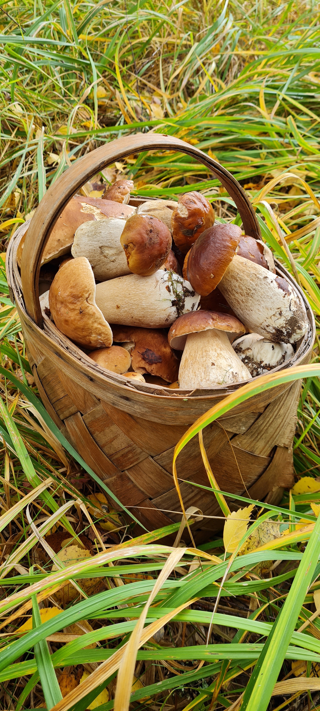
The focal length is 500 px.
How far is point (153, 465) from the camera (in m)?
0.452
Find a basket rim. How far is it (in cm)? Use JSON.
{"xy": [121, 379], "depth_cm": 42.2}
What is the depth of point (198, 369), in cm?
46.4
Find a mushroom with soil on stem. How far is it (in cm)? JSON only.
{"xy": [247, 286], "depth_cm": 49.2}
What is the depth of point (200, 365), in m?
0.464
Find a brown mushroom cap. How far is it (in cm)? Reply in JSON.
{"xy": [74, 220], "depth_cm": 53.9}
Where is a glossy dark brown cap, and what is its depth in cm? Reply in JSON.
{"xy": [203, 325], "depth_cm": 46.0}
